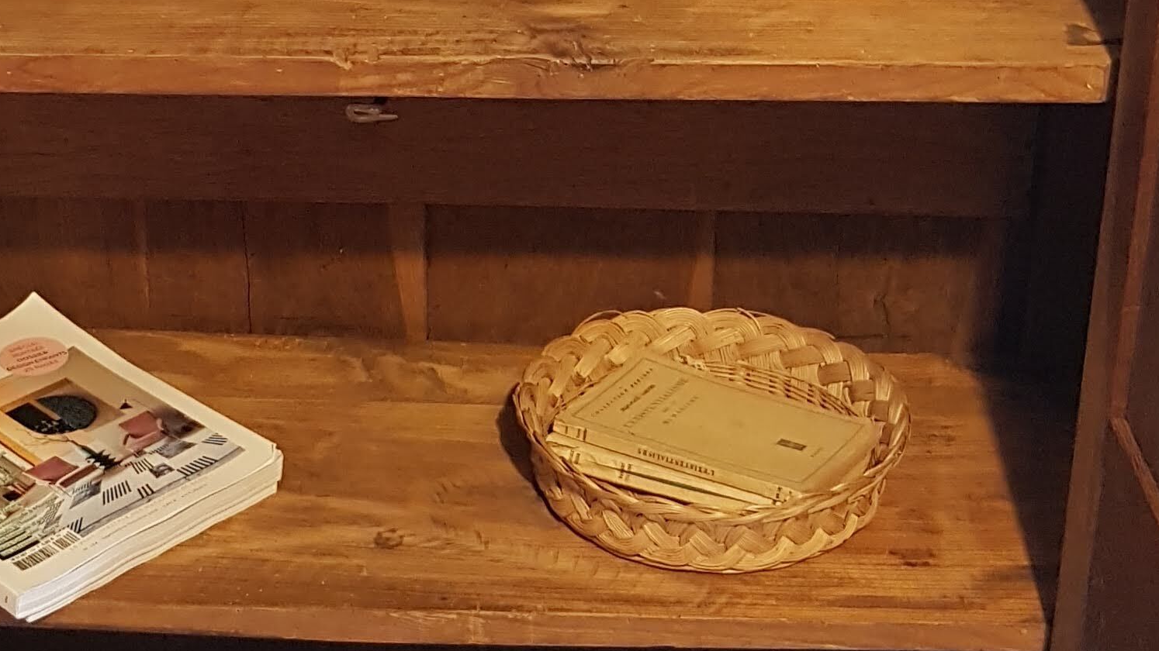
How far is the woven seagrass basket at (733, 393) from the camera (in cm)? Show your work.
Edges: (517, 422), (908, 422)
Actual size: about 26.1 cm
Size in the image = 908 - 517 = 391 px
Focal length: about 2350 px
Depth = focal length * actual size / size in the image = 2350 * 26.1 / 391 = 156.9 cm
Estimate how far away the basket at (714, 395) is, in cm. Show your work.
Edges: (517, 422), (909, 422)
Actual size: about 26.1 cm
Size in the image = 909 - 517 = 392 px
Depth = focal length * actual size / size in the image = 2350 * 26.1 / 392 = 156.5 cm
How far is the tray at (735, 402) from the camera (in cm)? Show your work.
Edges: (518, 424), (909, 424)
Actual size: about 26.1 cm
Size in the image = 909 - 518 = 391 px
Depth = focal length * actual size / size in the image = 2350 * 26.1 / 391 = 156.9 cm
